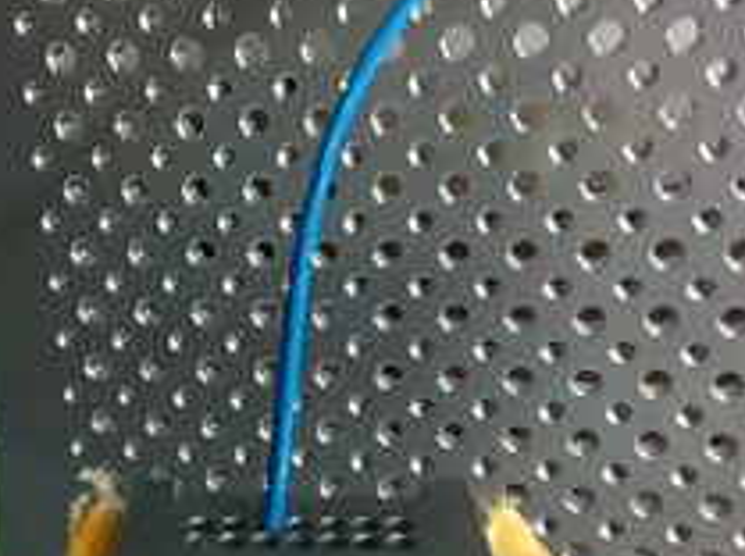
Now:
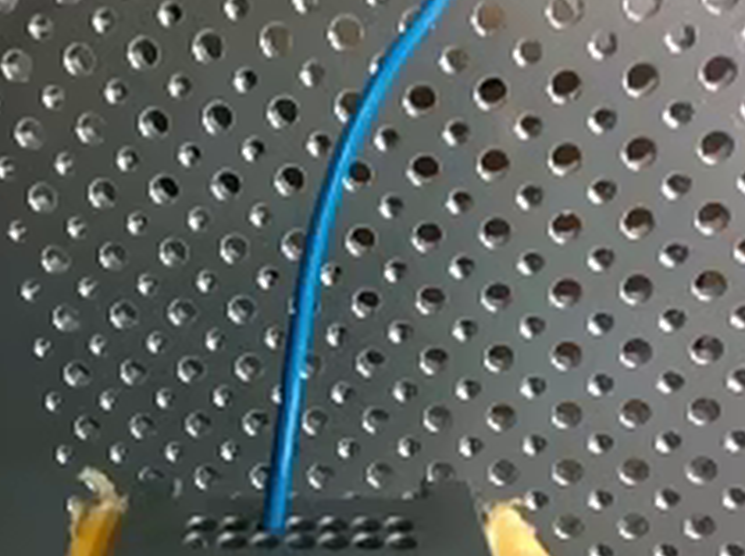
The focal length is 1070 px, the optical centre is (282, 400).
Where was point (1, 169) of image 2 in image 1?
[55, 280]
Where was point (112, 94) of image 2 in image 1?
[165, 221]
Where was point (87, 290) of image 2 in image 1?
[127, 398]
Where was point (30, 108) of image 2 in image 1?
[87, 228]
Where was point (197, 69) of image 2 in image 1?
[249, 206]
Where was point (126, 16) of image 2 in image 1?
[185, 152]
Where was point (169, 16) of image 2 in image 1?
[225, 155]
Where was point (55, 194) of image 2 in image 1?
[104, 307]
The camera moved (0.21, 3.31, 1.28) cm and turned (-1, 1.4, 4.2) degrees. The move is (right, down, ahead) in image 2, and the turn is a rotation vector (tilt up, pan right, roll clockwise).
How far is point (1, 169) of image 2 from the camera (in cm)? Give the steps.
In image 1: (55, 280)
Lens distortion: small
Corrected for the turn = (55, 280) rotated by (1, -1.4, -4.2) degrees = (18, 278)
Parallax in y = 278 - 169 = 109 px
Pixels from centre = 278 - 400 = -122 px
Depth = (focal length * move down - pixels from centre * move ahead) / parallax = (1070 * 3.31 - (-122) * 1.28) / 109 = (3541.7 - (-156.16)) / 109 = 3697.86 / 109 = 33.9 cm
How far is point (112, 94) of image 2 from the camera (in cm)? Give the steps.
In image 1: (165, 221)
Lens distortion: small
Corrected for the turn = (165, 221) rotated by (1, -1.4, -4.2) degrees = (125, 211)
Parallax in y = 211 - 94 = 117 px
Pixels from centre = 211 - 400 = -189 px
Depth = (focal length * move down - pixels from centre * move ahead) / parallax = (1070 * 3.31 - (-189) * 1.28) / 117 = (3541.7 - (-241.92)) / 117 = 3783.62 / 117 = 32.3 cm
